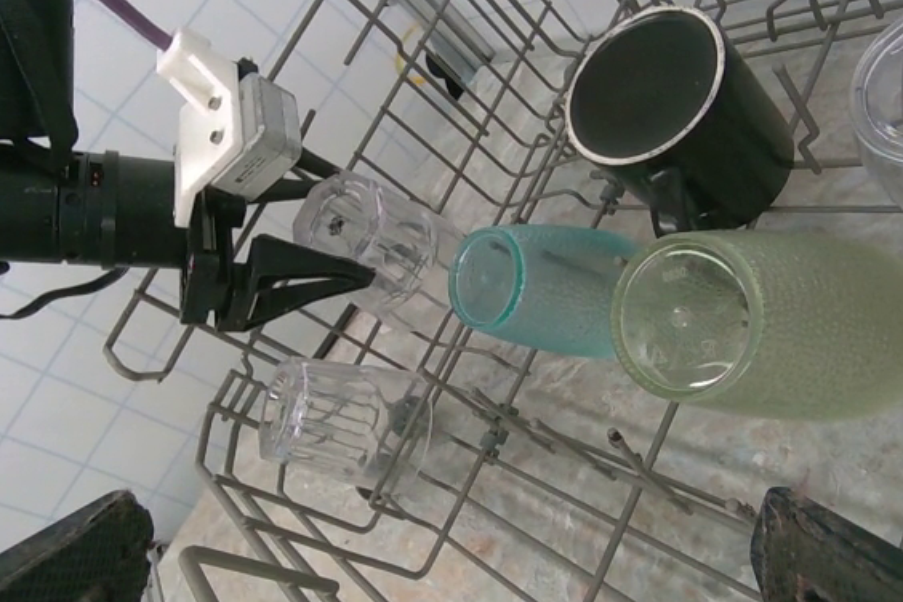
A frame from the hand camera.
Suppose a cable pulls the green cup @ (x=774, y=324) and the black mug @ (x=678, y=109) toward the lens at the same speed. Does the green cup @ (x=774, y=324) arrive first?
yes
Pulled directly away from the camera, would the black mug @ (x=678, y=109) lead the way ahead of the green cup @ (x=774, y=324)?
yes
Which way should the black mug @ (x=678, y=109) slide to get farther from the centre of the photo, left or right?
right
After the wrist spins the camera 360 degrees about its viewing axis, where does the green cup @ (x=774, y=324) appear, left or right?
right
